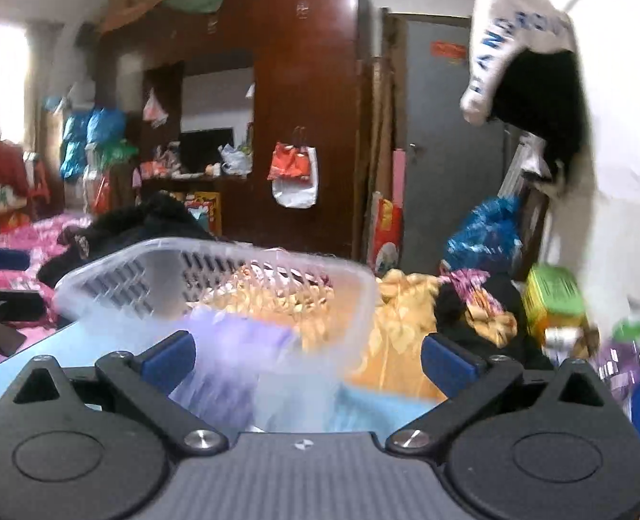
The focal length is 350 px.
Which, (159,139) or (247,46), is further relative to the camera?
(159,139)

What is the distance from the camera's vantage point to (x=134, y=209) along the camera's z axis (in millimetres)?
1442

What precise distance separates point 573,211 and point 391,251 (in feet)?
5.314

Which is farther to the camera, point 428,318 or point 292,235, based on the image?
point 292,235

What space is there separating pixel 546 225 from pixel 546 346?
0.669m

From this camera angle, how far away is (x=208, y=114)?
310.8 centimetres

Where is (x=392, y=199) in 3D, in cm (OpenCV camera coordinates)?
(55.4, -46.0, 267.0)

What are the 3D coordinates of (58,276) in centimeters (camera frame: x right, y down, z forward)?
(-96.2, 6.8, 105.9)

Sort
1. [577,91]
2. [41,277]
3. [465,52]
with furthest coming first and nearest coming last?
[465,52]
[41,277]
[577,91]

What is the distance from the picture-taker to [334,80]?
2226mm

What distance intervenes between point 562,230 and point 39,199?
389.2 cm

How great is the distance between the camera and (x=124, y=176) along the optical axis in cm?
276.7

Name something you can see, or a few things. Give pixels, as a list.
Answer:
- clear slotted plastic basket [219,280]

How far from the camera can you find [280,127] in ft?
7.995

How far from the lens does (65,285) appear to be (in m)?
0.273

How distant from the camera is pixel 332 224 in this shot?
2.524 m

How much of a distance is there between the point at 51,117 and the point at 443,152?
363.5 centimetres

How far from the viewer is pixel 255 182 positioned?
8.565 feet
